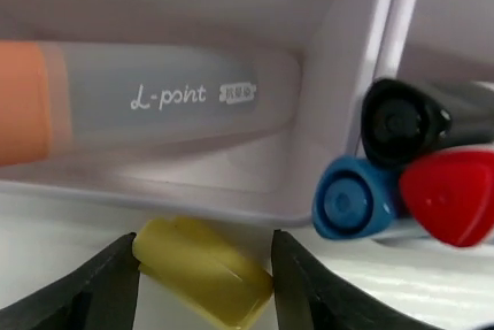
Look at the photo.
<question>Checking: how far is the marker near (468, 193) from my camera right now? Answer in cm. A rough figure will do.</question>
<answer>Roughly 5 cm.</answer>
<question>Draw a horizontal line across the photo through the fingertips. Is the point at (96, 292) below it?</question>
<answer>Yes.</answer>
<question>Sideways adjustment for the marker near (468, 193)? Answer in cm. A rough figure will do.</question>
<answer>Right 3 cm.</answer>
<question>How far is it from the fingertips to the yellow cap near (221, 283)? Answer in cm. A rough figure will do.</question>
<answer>Roughly 2 cm.</answer>
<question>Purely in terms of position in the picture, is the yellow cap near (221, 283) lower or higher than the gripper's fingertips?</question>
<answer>Lower.</answer>
